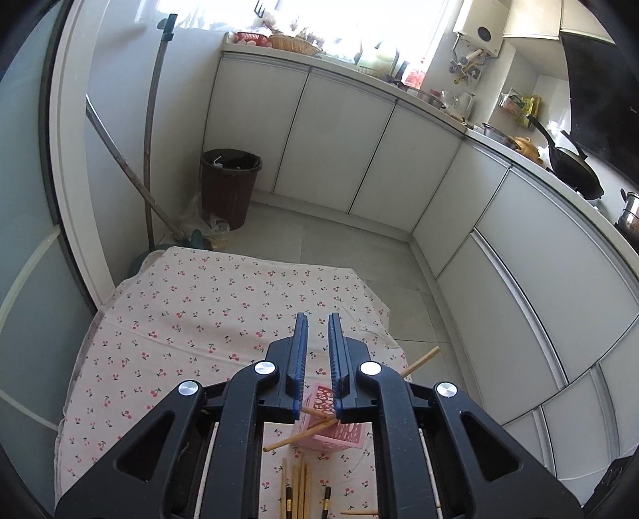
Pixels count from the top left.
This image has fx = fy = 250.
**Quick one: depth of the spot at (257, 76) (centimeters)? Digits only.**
81.0

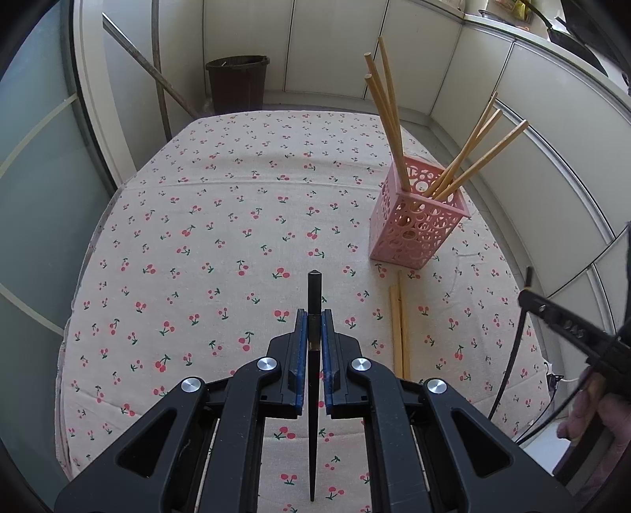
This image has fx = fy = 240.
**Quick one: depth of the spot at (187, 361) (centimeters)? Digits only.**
18.8

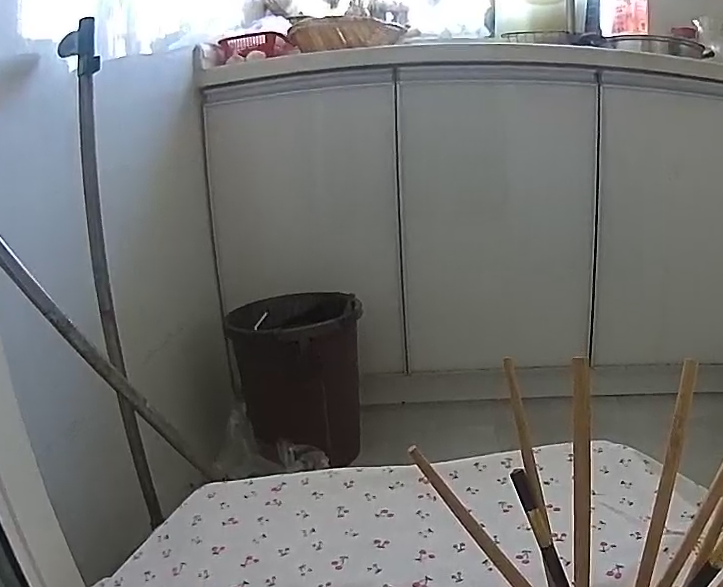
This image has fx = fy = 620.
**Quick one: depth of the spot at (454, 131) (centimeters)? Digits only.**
121.2

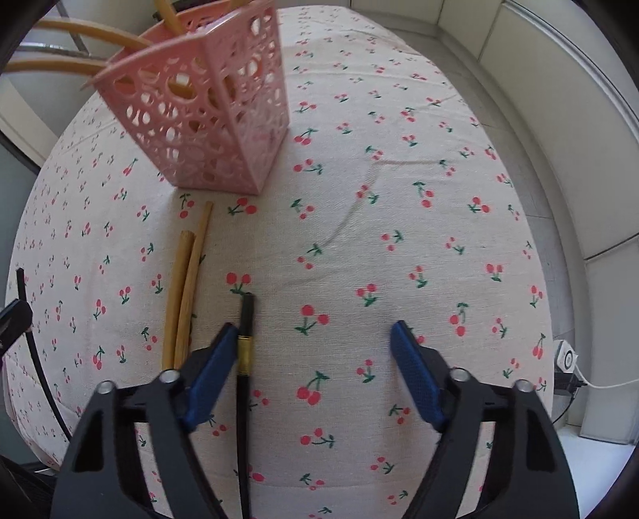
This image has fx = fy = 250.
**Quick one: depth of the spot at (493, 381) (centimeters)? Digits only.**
10.6

